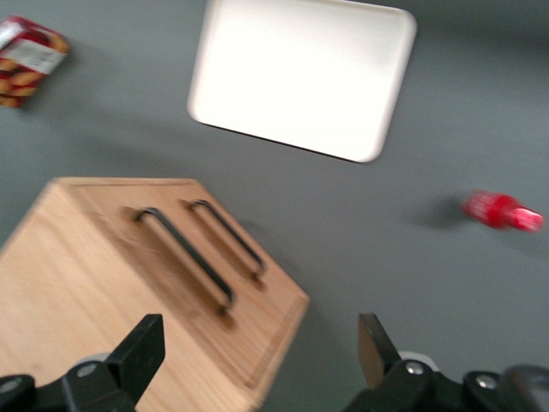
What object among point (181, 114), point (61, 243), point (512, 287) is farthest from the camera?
point (181, 114)

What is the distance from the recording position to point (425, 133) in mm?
579

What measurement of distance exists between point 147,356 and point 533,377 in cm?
13.1

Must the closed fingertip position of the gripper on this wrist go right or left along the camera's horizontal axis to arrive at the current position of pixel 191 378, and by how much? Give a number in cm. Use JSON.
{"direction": "left", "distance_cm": 8.0}

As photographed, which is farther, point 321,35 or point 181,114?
point 181,114

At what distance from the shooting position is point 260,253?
65.2cm

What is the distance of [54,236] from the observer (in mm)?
376

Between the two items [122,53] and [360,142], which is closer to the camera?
[360,142]

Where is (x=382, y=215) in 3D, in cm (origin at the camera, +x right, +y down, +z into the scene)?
(19.2, 1.8, 61.2)

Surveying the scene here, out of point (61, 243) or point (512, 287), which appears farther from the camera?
point (512, 287)

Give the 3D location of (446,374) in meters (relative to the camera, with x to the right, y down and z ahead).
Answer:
(0.313, 0.315, 0.611)

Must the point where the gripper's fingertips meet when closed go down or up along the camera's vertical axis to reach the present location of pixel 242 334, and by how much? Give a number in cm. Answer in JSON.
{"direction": "down", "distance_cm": 10.5}

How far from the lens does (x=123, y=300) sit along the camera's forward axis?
14.20 inches

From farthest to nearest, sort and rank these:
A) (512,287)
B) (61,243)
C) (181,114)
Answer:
(181,114) → (512,287) → (61,243)

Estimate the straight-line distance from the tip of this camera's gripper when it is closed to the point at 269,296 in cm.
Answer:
39.8

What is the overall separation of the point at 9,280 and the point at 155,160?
1.236 feet

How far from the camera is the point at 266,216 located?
0.670 metres

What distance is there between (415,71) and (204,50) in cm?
40.7

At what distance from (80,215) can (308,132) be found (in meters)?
0.411

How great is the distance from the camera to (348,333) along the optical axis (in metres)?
0.650

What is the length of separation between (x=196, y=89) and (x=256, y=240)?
13.16 inches

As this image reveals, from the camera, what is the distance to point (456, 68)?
557mm

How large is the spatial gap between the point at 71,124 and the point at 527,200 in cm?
94.3

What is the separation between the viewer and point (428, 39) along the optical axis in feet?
1.848

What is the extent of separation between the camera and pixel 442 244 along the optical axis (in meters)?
0.591

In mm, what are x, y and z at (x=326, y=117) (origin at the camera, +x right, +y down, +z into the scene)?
(89, -167, 618)

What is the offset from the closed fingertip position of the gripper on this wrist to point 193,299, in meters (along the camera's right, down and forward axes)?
(-0.091, 0.056, 0.234)
